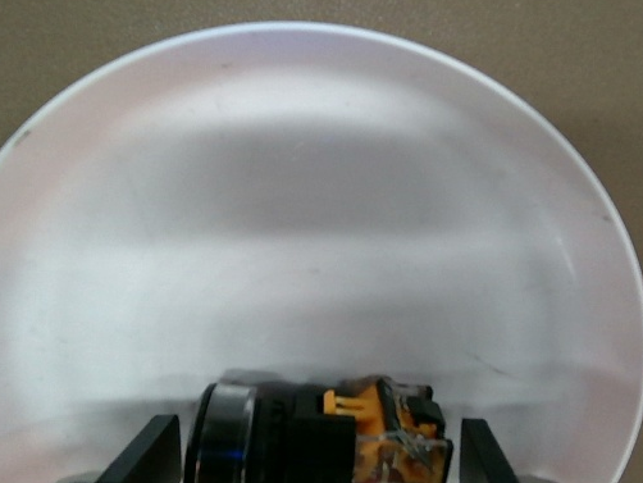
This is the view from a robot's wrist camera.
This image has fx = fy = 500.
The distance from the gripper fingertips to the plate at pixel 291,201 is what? About 79mm.
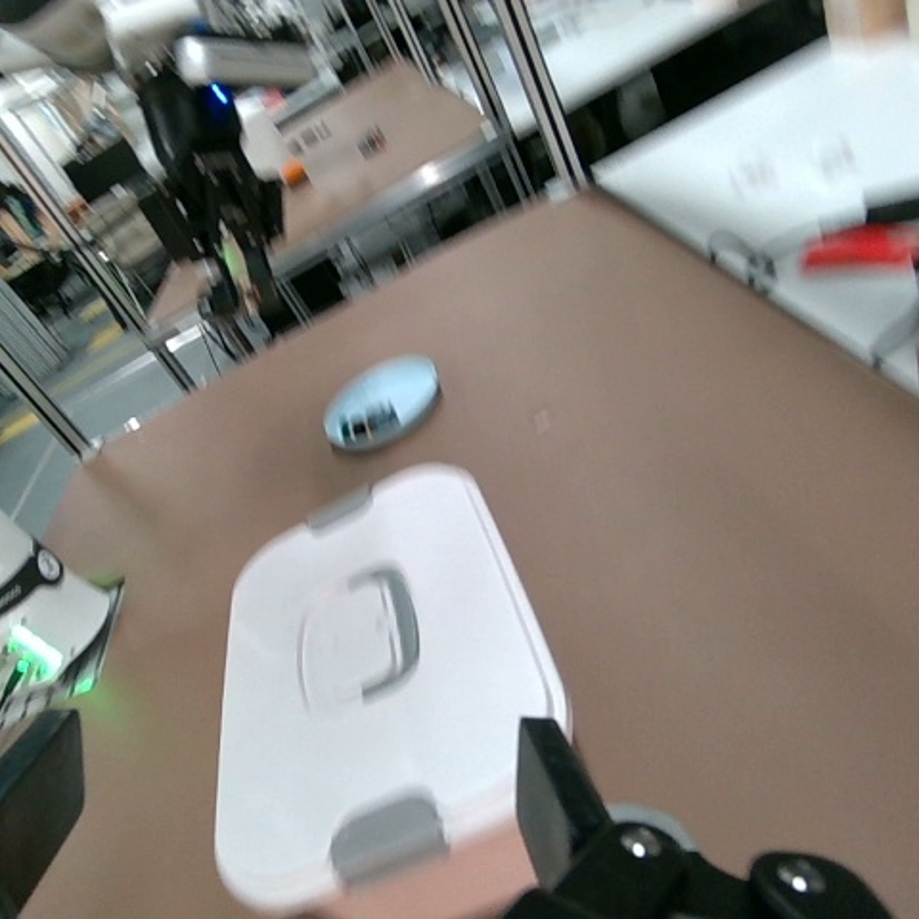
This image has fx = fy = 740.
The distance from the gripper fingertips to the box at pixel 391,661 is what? About 345mm.
